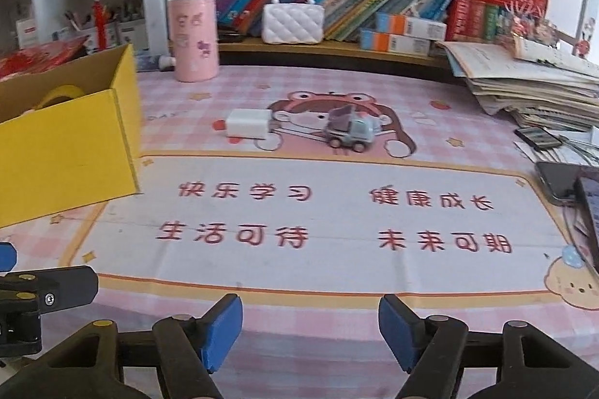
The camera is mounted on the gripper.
Query: Grasp planning: width of the toy truck in centimeters?
Result: About 6.2 centimetres.
Query: Depth estimate for the toy truck, please. (in centimeters)
Result: Around 41.6 centimetres.
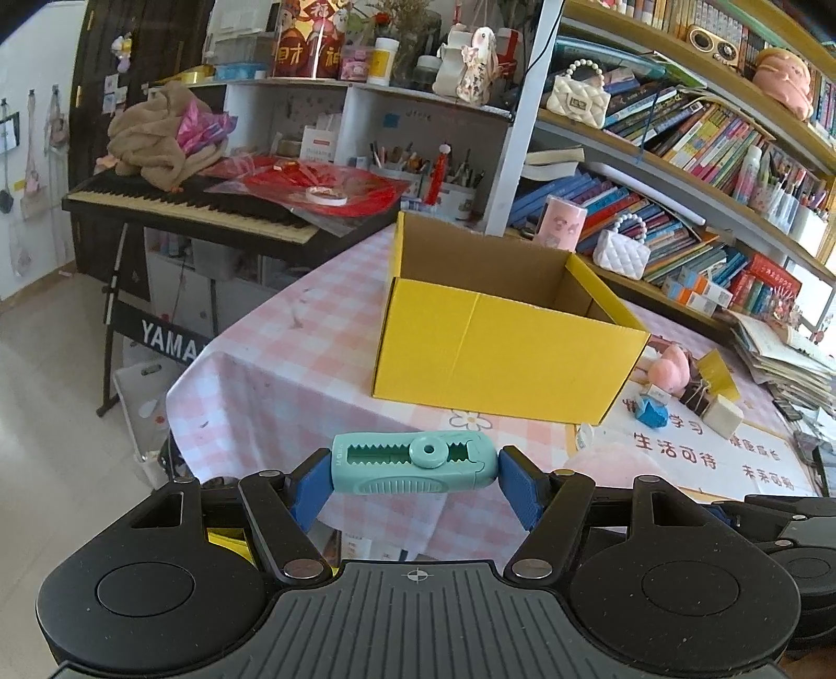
Query: Grasp planning: width of the teal plastic correction-tape case in centimeters?
Result: About 2.1 centimetres.
Query: Depth estimate for the pink checked tablecloth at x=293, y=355, please. (in centimeters)
Result: Around 36.7 centimetres.
